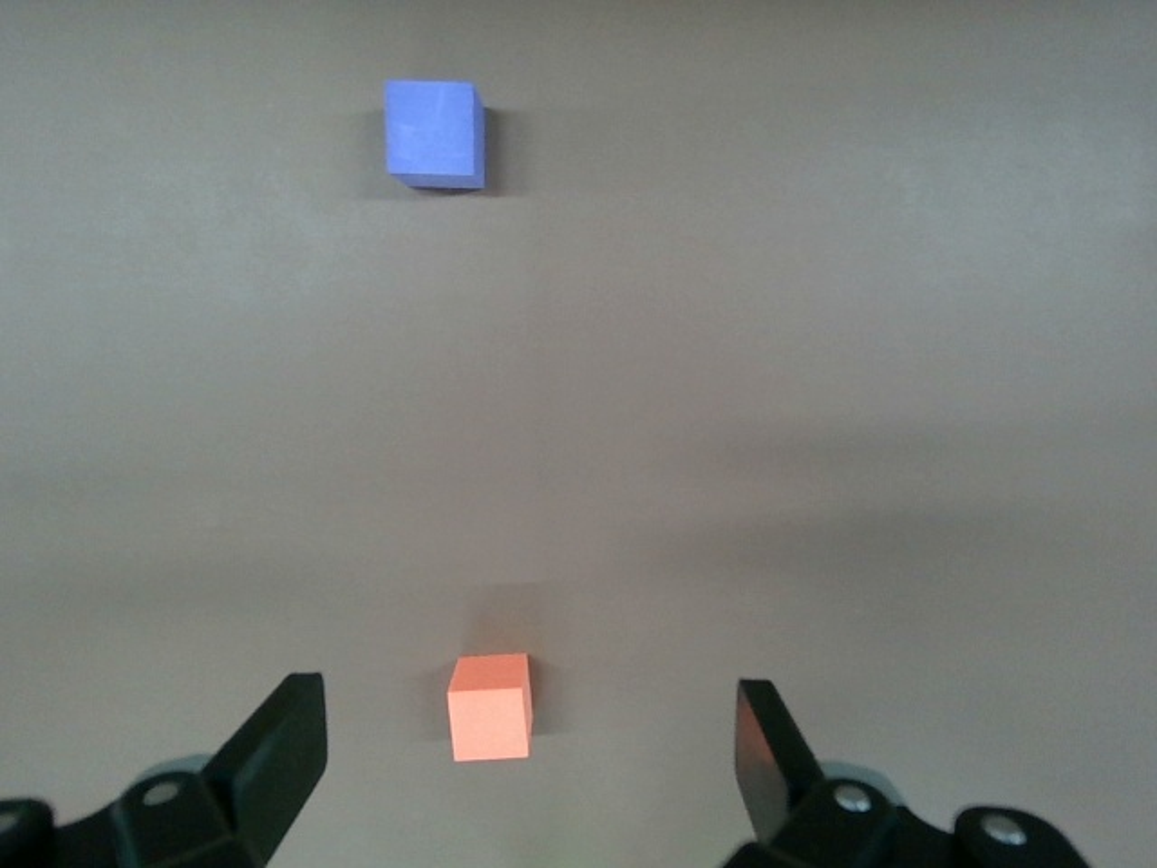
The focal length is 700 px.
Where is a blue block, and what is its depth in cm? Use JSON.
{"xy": [436, 118], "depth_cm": 47.1}
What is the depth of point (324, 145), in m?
0.529
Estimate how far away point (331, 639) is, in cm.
60.5
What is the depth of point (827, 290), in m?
0.558
